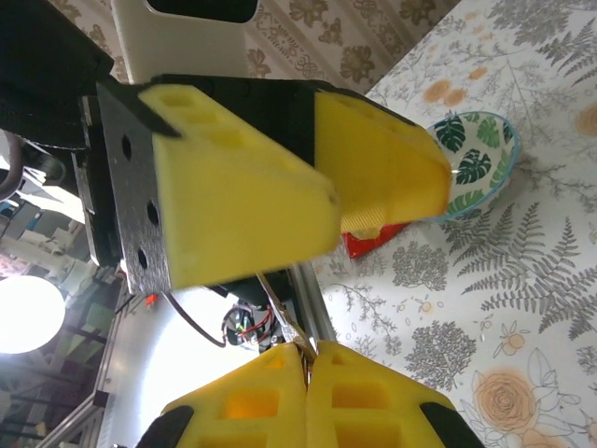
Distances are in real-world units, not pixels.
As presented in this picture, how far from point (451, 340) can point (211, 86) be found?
10.98 inches

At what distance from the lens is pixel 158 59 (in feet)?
0.432

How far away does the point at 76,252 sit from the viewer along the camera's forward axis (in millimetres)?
1208

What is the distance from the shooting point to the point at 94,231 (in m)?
0.123

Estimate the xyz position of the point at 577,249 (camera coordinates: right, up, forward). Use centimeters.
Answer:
(20.9, -2.0, 27.2)

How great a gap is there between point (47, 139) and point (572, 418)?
33.5 cm

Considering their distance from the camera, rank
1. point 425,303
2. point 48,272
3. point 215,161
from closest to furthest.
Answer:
point 215,161 → point 425,303 → point 48,272

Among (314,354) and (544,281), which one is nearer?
(314,354)

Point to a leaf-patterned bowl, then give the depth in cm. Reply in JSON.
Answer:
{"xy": [476, 159], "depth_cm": 36.6}

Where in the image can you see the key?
(287, 315)

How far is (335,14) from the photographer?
618 millimetres

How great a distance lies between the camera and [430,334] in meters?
0.321

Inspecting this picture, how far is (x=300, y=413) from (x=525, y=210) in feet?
1.072

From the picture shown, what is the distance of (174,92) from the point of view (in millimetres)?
99

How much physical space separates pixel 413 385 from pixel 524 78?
440mm

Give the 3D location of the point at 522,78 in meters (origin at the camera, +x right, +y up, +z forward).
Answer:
(0.244, 0.159, 0.396)

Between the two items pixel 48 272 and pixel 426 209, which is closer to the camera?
pixel 426 209

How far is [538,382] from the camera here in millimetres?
248

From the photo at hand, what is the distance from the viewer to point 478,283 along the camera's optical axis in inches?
12.34
